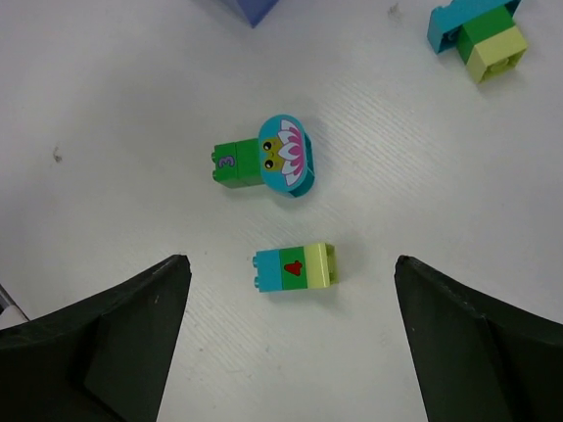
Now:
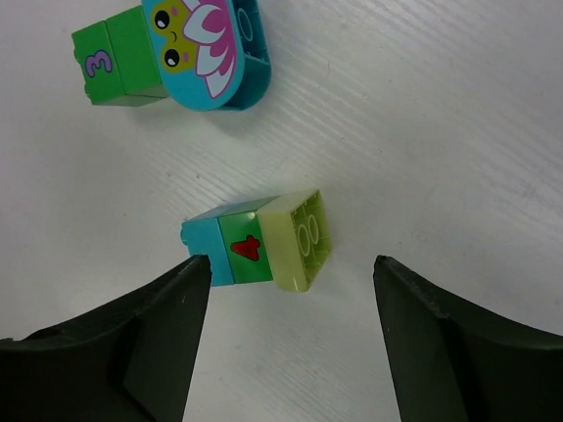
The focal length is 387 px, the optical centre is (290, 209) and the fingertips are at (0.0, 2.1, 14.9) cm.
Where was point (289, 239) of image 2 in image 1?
[322, 261]
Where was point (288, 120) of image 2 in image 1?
[320, 206]
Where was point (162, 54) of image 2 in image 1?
[263, 161]
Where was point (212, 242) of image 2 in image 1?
[273, 264]
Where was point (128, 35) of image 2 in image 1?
[247, 151]
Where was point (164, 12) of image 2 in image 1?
[269, 142]
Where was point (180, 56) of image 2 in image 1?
[274, 163]
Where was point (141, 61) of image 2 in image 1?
[251, 163]
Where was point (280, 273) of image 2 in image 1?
[312, 283]
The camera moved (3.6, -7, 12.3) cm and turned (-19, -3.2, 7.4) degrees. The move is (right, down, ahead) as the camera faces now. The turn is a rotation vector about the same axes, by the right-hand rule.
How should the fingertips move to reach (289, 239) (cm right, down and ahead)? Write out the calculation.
Match in image 1: (322, 261)
Lens distortion: small
With the camera's turn undone = (322, 261) rotated by (19, 3.2, -7.4) degrees = (343, 125)
Shift in y = 125 - 239 = -114 px
Pixels from centre = 125 - 209 = -84 px
Depth = (focal length · move down - pixels from centre · move ahead) / shift = (387 · (-7) - (-84) · 12.3) / (-114) = (-2709 - (-1033.2)) / (-114) = -1675.8 / (-114) = 14.7 cm
Right of the camera = (x - centre x) · depth / focal length = (289 - 290) · 14.7 / 387 = 0.0 cm
Down from the camera = (y - centre y) · depth / focal length = (239 - 209) · 14.7 / 387 = 1.1 cm
From the fingertips = (right, down, depth) - fingertips = (0.0, 1.1, 14.7) - (0.0, 2.1, 14.9) = (0.0, -1.0, -0.2) cm
Between the fingers? maybe
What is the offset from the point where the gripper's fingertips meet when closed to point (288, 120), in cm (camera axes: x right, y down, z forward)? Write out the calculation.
Match in image 1: (320, 206)
Lens distortion: small
With the camera's turn undone = (320, 206) rotated by (19, 3.2, -7.4) degrees = (335, 67)
Shift in y = 67 - 120 = -53 px
Pixels from centre = 67 - 209 = -142 px
Depth = (focal length · move down - pixels from centre · move ahead) / shift = (387 · (-7) - (-142) · 12.3) / (-53) = (-2709 - (-1746.6)) / (-53) = -962.4 / (-53) = 18.2 cm
Right of the camera = (x - centre x) · depth / focal length = (288 - 290) · 18.2 / 387 = -0.1 cm
Down from the camera = (y - centre y) · depth / focal length = (120 - 209) · 18.2 / 387 = -4.2 cm
From the fingertips = (right, down, depth) - fingertips = (-0.1, -4.2, 18.2) - (0.0, 2.1, 14.9) = (-0.1, -6.3, 3.3) cm
Between the fingers? no
